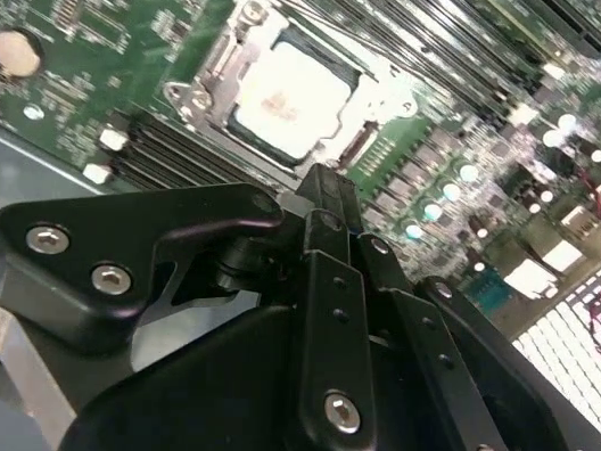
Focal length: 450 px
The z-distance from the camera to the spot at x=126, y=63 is 8.1in.
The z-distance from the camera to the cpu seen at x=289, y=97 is 8.1in.
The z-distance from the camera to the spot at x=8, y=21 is 7.7in.
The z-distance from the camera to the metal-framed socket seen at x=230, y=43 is 7.7in.
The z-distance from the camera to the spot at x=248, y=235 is 4.1in.
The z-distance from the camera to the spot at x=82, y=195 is 9.0in.
